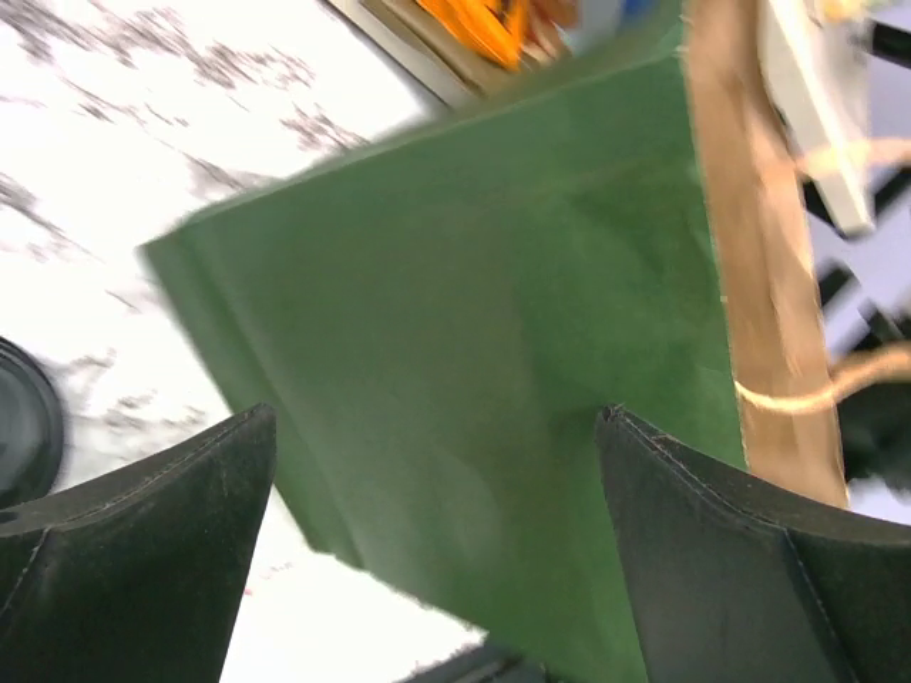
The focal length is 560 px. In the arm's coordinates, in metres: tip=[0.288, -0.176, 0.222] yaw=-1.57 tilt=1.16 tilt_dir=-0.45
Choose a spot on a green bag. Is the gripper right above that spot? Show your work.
Green bag: at (437, 299)
Spot straight below the gripper: (170, 410)
Error right in the picture ≈ 0.013 m
Error up in the picture ≈ 0.035 m
Picture right, in the arm's axes = (cos(yaw), sin(yaw)) = (cos(-1.57), sin(-1.57)) = (0.001, -1.000)
Picture up, in the arm's axes = (-sin(yaw), cos(yaw)) = (1.000, 0.001)
Move = error right · picture right + error up · picture up = 0.013 · (0.001, -1.000) + 0.035 · (1.000, 0.001) = (0.035, -0.013) m
New position = tip + move = (0.288, -0.176) + (0.035, -0.013) = (0.323, -0.189) m
Distance to move = √(0.035² + (-0.013)²) = 0.037 m
Lined up (within 0.02 m)? 0.037 ≥ 0.02, so no
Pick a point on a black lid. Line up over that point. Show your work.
Black lid: at (30, 404)
Spot straight below the gripper: (170, 410)
Error right in the picture ≈ -0.063 m
Error up in the picture ≈ 0.003 m
Picture right, in the arm's axes = (cos(yaw), sin(yaw)) = (cos(-1.57), sin(-1.57)) = (0.001, -1.000)
Picture up, in the arm's axes = (-sin(yaw), cos(yaw)) = (1.000, 0.001)
Move = error right · picture right + error up · picture up = -0.063 · (0.001, -1.000) + 0.003 · (1.000, 0.001) = (0.003, 0.063) m
New position = tip + move = (0.288, -0.176) + (0.003, 0.063) = (0.291, -0.113) m
Distance to move = √(0.003² + 0.063²) = 0.063 m
Lined up already (within 0.02 m)? 0.063 ≥ 0.02, so no
